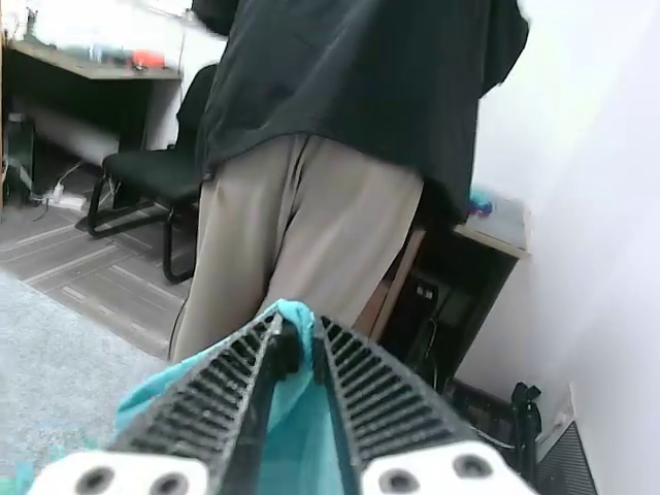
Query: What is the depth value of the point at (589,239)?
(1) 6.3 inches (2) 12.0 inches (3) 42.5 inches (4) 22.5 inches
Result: 3
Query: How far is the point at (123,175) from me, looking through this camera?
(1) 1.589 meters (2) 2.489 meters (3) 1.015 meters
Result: 1
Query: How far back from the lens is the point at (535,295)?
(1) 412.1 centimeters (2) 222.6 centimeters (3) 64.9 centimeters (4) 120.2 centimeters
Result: 4
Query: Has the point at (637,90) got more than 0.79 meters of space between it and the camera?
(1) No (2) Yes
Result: 2
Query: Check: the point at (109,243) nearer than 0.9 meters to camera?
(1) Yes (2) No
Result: 2
